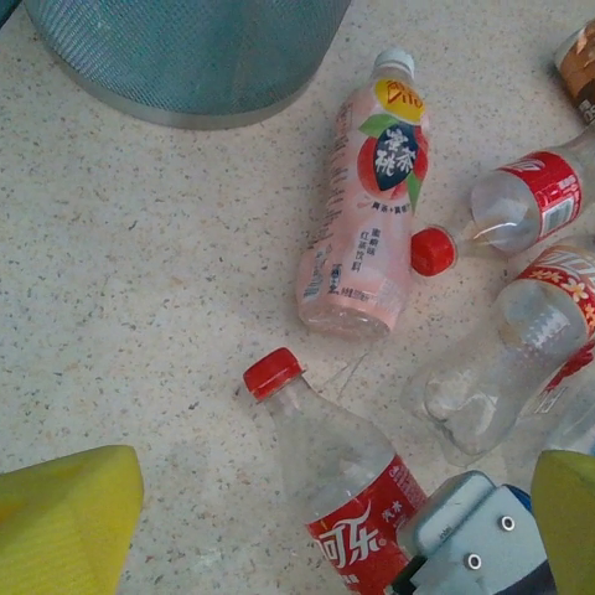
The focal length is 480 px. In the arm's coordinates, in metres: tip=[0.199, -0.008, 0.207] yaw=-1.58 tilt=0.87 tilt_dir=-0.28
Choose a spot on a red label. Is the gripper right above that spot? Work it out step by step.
Red label: pixel (357, 536)
Going straight down, the gripper lands at: (228, 471)
Gap right in the picture ~ 0.058 m
Gap up in the picture ~ -0.028 m
Picture right, in the arm's axes = (cos(yaw), sin(yaw)) = (cos(-1.58), sin(-1.58)) = (-0.009, -1.000)
Picture up, in the arm's axes = (-sin(yaw), cos(yaw)) = (1.000, -0.009)
Move = gap right * picture right + gap up * picture up = 0.058 * (-0.009, -1.000) + (-0.028) * (1.000, -0.009) = (-0.029, -0.058) m
Target = tip + move = (0.199, -0.008) + (-0.029, -0.058) = (0.170, -0.066) m
Length of the move = sqrt((-0.029)**2 + (-0.058)**2) = 0.065 m
Lined up (within 0.02 m)? 0.065 >= 0.02, so no
